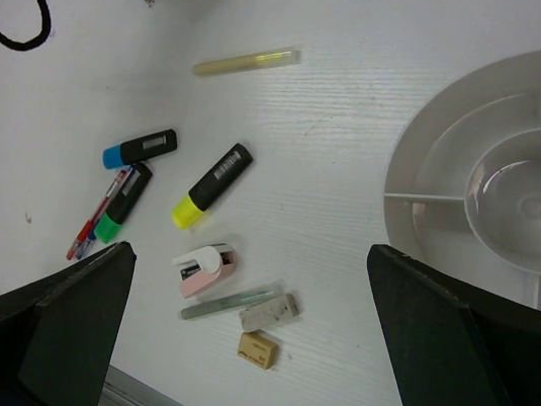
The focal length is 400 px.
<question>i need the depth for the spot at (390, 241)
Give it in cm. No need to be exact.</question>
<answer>That's 22 centimeters.</answer>
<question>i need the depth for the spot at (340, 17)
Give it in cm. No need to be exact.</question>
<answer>That's 34 centimeters.</answer>
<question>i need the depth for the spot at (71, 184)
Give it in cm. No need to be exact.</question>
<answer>That's 52 centimeters.</answer>
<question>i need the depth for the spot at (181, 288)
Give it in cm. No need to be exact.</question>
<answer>That's 39 centimeters.</answer>
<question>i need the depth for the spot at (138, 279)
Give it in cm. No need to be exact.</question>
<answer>That's 45 centimeters.</answer>
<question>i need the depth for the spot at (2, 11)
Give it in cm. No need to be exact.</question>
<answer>That's 63 centimeters.</answer>
